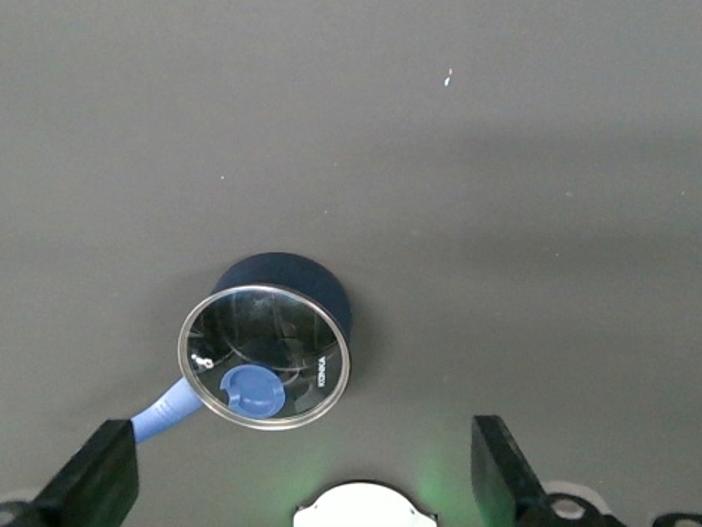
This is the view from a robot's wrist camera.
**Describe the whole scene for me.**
A small dark blue pot with a glass lid and a light blue handle sits on a plain grey surface. The lid has a silver rim and a blue knob. Black gripper fingers show at the lower left and right, with a rounded white part between them at the bottom edge.

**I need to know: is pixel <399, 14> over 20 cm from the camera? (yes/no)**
yes

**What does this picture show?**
A wrist camera view of a lidded dark blue saucepan on a grey surface, with gripper fingers at the bottom of the frame.

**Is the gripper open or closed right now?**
It's open, with the two fingers well apart.

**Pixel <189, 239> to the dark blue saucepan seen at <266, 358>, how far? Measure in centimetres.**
~15.4 cm

